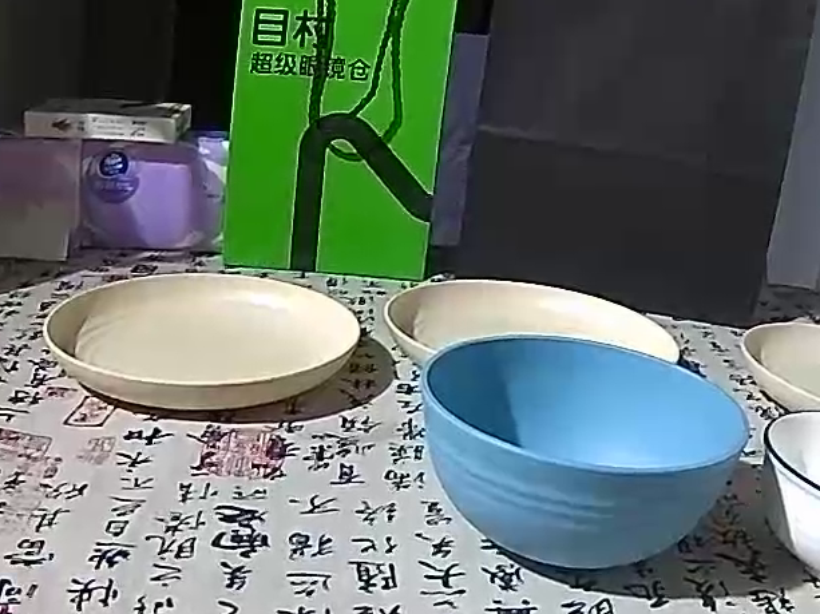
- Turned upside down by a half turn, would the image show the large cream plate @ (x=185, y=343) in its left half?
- No.
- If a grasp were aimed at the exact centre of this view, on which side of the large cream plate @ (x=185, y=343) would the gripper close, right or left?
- Right.
